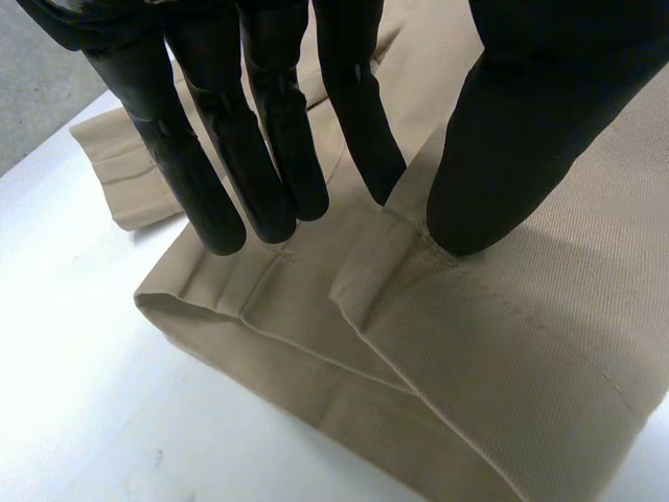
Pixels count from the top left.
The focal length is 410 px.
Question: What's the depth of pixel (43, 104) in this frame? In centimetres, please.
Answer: 54 centimeters

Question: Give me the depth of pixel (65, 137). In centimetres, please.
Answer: 53 centimeters

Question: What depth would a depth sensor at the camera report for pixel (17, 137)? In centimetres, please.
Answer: 54 centimeters

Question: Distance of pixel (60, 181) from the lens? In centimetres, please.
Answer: 49 centimeters

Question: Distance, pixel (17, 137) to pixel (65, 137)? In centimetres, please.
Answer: 7 centimeters

